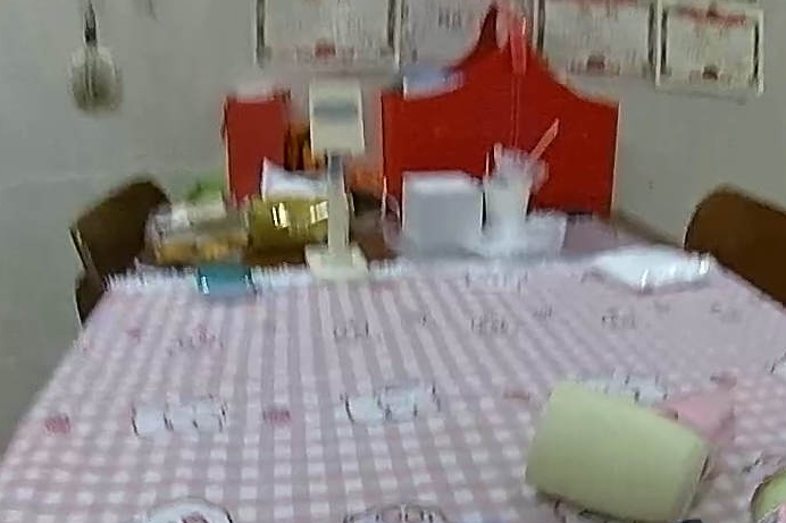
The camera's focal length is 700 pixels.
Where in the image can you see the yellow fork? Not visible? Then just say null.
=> null
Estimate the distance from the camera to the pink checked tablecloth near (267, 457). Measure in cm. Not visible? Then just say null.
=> 49.6
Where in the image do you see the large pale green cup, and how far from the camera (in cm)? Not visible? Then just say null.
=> (613, 469), 41.6 centimeters
